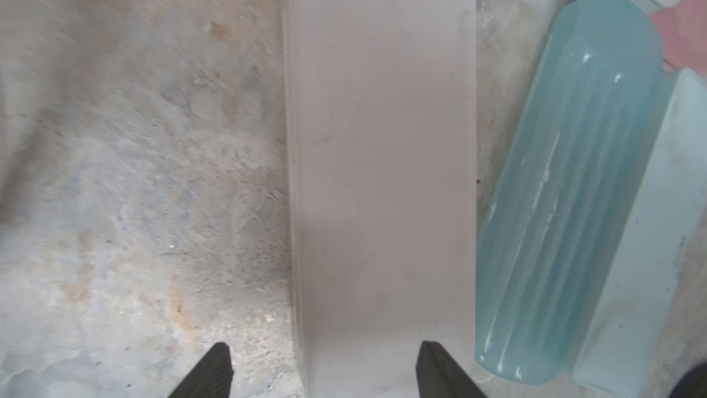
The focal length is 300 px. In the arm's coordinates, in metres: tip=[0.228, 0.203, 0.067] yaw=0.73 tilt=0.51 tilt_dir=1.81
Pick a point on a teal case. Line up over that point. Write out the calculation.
Teal case: at (567, 190)
Going straight down, the gripper lands at: (309, 313)
Offset right in the picture ≈ 0.160 m
Offset up in the picture ≈ 0.047 m
Picture right, in the arm's axes = (cos(yaw), sin(yaw)) = (cos(0.73), sin(0.73)) = (0.745, 0.667)
Picture up, in the arm's axes = (-sin(yaw), cos(yaw)) = (-0.667, 0.745)
Move = offset right * picture right + offset up * picture up = 0.160 * (0.745, 0.667) + 0.047 * (-0.667, 0.745) = (0.088, 0.142) m
Goal = tip + move = (0.228, 0.203) + (0.088, 0.142) = (0.316, 0.345) m
Length of the move = sqrt(0.088^2 + 0.142^2) = 0.167 m
Lined up before moving (within 0.02 m)? 0.167 >= 0.02, so no
